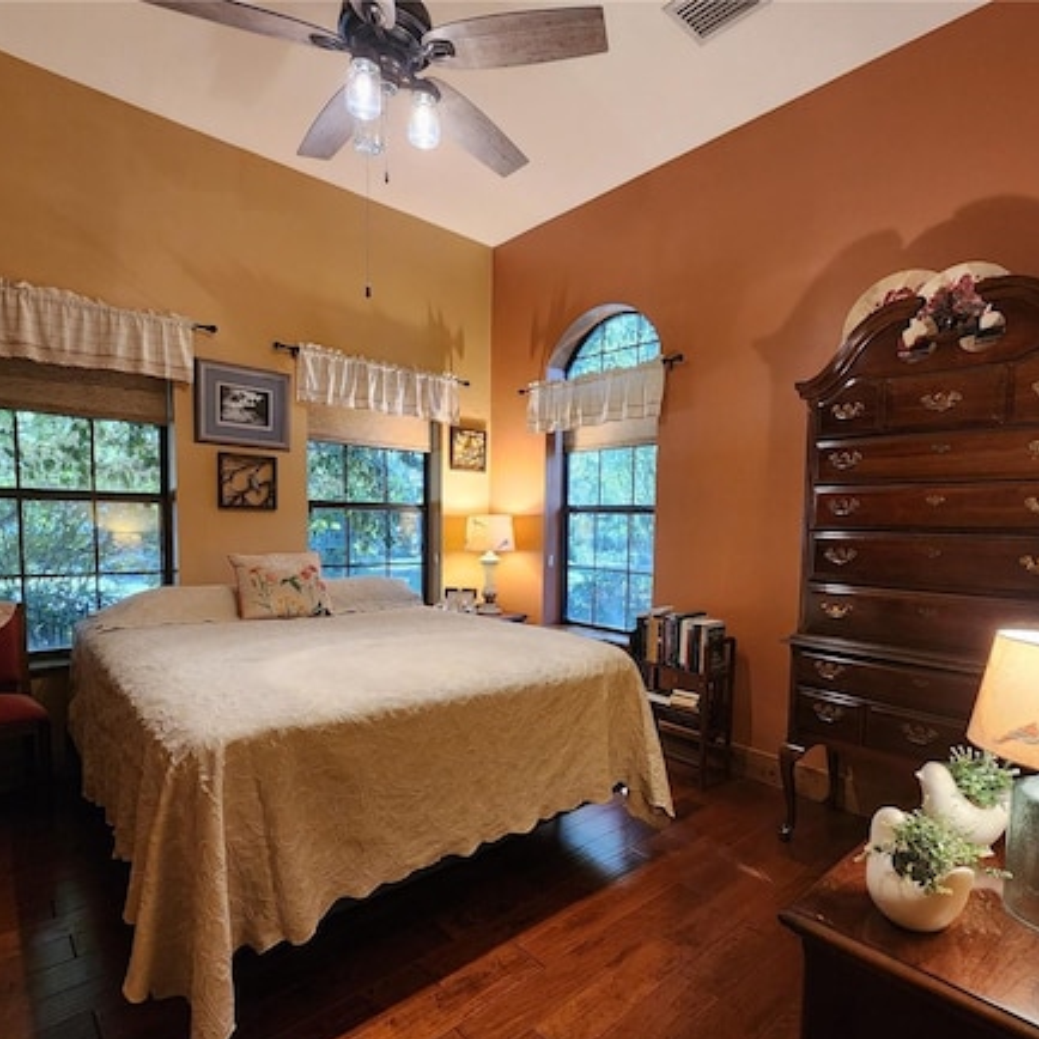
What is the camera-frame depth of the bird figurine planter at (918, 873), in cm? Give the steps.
Edges: (922, 813), (922, 933)
Physical size across the view ≈ 18.8 cm
Size in the image = 933 − 813 = 120 px
Focal length ≈ 640 px
Distance = focal length × physical size / size in the image = 640 × 18.8 / 120 = 100.3 cm
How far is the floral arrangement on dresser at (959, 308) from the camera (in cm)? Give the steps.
Edges: (903, 329), (1005, 329)
Physical size across the view ≈ 32.7 cm
Size in the image = 1005 − 903 = 102 px
Distance = focal length × physical size / size in the image = 640 × 32.7 / 102 = 205.2 cm
